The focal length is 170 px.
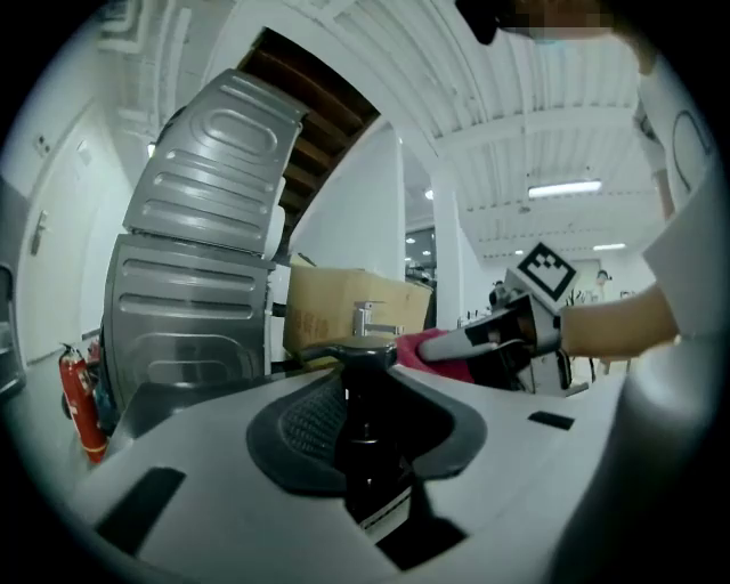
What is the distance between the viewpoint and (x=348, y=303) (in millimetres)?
558

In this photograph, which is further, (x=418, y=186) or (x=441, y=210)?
(x=418, y=186)

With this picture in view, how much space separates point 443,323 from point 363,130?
211.4 cm

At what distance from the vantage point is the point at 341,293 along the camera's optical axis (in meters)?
0.574

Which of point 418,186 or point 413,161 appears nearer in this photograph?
point 413,161

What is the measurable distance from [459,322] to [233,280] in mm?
1500

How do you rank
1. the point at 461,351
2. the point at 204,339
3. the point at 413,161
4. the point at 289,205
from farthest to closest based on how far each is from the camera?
the point at 413,161, the point at 289,205, the point at 204,339, the point at 461,351

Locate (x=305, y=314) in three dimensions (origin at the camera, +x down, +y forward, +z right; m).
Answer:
(0.113, 0.686, -0.235)

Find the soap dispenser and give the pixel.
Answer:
[363,429]

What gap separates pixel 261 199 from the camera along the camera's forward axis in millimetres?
530

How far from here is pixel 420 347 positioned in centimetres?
17.8

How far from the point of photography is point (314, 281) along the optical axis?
2.195 feet

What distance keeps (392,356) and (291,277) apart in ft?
2.632

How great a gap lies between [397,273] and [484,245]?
4763 mm

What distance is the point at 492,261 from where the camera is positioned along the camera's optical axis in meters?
4.650

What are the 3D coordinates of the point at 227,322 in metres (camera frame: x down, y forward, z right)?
(0.110, 0.447, -0.415)

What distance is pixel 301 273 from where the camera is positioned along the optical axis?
29.18 inches

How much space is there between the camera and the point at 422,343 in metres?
0.178
